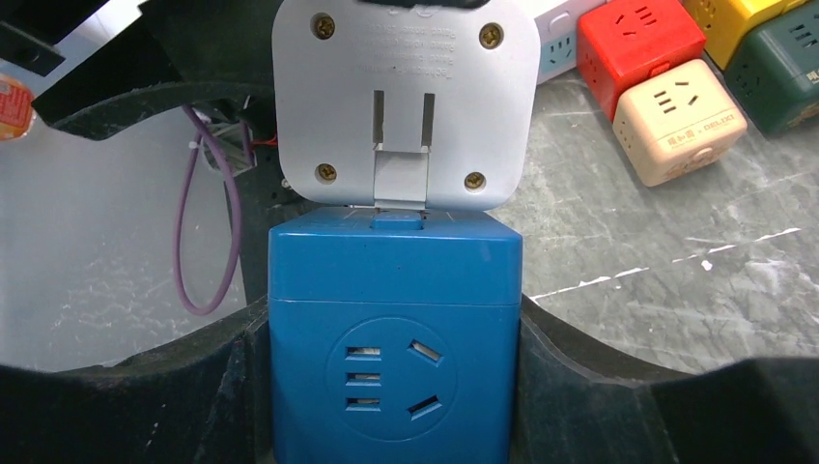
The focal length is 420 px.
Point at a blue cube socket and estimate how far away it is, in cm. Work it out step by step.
Location: (396, 284)
Edge pixels: (270, 335), (517, 335)
Size in pixels = 517 − 270 = 247 px
True size ≈ 5.6 cm
Distance from the camera = focal length × true size / size in pixels = 420 × 5.6 / 247 = 9.5 cm
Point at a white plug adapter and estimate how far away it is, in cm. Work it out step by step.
Location: (405, 82)
Edge pixels: (276, 105), (532, 105)
Size in pixels = 532 − 276 = 256 px
True size ≈ 6.6 cm
Distance from the camera = focal length × true size / size in pixels = 420 × 6.6 / 256 = 10.8 cm
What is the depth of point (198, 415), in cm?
6.8
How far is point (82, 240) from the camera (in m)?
0.49
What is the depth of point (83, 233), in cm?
49.0
